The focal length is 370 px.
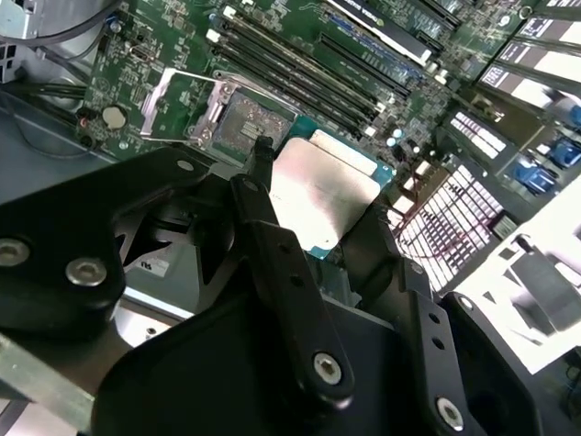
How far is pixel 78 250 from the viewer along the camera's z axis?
64mm

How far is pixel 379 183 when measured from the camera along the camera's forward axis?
143mm

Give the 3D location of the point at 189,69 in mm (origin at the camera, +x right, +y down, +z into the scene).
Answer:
(-85, -125, 304)

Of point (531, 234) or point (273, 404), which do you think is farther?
point (531, 234)

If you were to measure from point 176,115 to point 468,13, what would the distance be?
25.4cm

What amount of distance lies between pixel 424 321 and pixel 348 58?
0.261m

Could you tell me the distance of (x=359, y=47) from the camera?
0.293 m

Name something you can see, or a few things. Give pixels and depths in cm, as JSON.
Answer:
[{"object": "cpu", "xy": [321, 195], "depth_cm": 14.5}]

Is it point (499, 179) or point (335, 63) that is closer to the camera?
point (499, 179)

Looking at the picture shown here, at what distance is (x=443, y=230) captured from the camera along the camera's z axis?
0.935 ft

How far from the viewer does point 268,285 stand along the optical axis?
0.074 metres

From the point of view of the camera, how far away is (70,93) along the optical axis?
1.064 feet

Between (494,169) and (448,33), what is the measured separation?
127 mm

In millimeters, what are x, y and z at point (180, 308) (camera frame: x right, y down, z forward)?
(-74, 61, 244)

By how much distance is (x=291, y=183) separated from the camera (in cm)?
14.2

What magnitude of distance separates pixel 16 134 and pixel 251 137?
0.198m

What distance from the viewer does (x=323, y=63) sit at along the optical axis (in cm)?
29.9

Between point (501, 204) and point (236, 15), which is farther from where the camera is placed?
point (236, 15)
